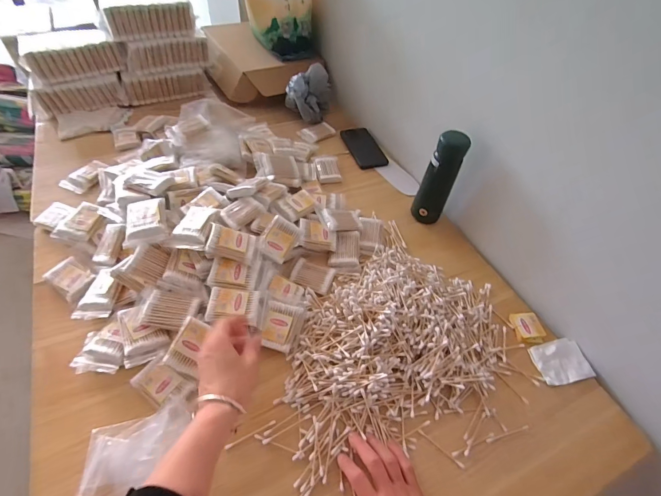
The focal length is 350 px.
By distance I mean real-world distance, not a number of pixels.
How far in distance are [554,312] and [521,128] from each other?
29.8 cm

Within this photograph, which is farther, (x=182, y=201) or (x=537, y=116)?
(x=182, y=201)

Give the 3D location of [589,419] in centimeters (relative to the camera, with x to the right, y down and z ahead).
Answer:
(36.5, 24.2, 48.7)

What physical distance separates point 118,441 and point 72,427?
0.077 meters

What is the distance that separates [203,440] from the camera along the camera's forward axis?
305 millimetres

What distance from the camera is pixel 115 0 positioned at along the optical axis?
841mm

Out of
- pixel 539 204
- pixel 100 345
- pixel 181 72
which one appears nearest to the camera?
pixel 100 345

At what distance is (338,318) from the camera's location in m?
0.527

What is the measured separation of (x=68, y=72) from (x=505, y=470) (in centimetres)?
119.2

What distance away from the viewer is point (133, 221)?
1.748 ft

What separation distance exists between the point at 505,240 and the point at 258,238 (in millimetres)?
432

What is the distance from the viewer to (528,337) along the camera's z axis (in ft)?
1.786

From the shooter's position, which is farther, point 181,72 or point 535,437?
point 181,72

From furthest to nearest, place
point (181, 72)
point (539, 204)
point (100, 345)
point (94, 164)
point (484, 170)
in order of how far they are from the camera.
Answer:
point (181, 72) > point (94, 164) > point (484, 170) > point (539, 204) > point (100, 345)

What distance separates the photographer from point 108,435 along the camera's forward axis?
42.5 centimetres

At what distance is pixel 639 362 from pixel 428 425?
0.257 metres

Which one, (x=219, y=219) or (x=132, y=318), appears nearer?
(x=132, y=318)

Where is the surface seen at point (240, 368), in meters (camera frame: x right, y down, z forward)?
(-0.098, 0.132, 0.379)

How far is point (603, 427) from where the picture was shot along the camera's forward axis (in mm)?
481

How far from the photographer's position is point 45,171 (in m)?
0.751

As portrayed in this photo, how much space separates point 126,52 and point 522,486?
3.899ft

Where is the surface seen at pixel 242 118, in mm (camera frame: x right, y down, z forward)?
(-223, -330, 878)

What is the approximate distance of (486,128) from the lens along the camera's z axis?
0.583 meters
